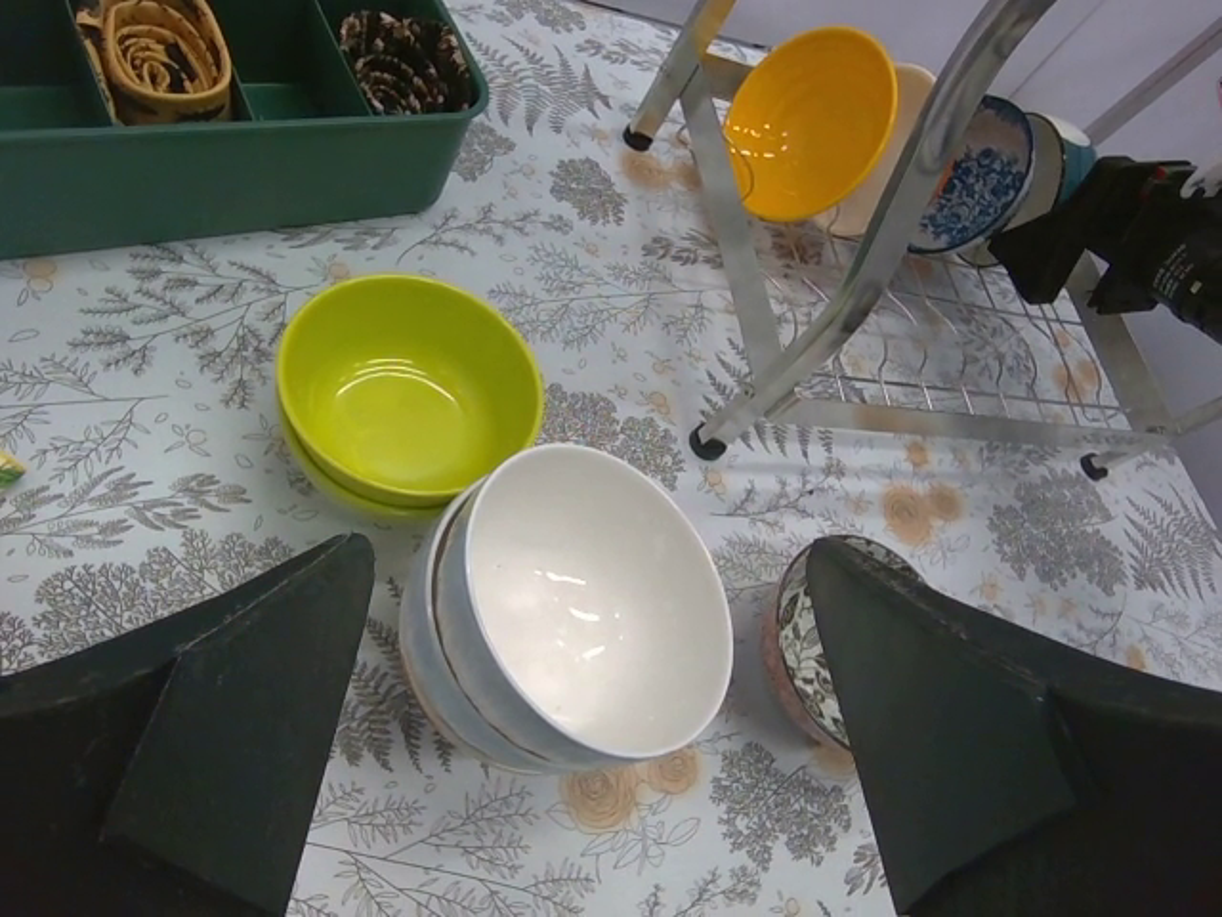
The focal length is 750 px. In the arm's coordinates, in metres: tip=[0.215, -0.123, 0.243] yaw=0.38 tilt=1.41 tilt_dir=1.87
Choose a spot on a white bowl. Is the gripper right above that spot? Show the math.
White bowl: at (583, 616)
Going straight down, the gripper lands at: (438, 686)
Offset right in the picture ≈ 0.063 m
Offset up in the picture ≈ 0.040 m
Picture right, in the arm's axes = (cos(yaw), sin(yaw)) = (cos(0.38), sin(0.38)) = (0.929, 0.371)
Picture up, in the arm's axes = (-sin(yaw), cos(yaw)) = (-0.371, 0.929)
Move = offset right × picture right + offset up × picture up = 0.063 × (0.929, 0.371) + 0.040 × (-0.371, 0.929) = (0.044, 0.061) m
Goal = tip + move = (0.215, -0.123) + (0.044, 0.061) = (0.259, -0.062) m
Distance to move = √(0.044² + 0.061²) = 0.075 m
Lined up (within 0.02 m)? 0.075 ≥ 0.02, so no
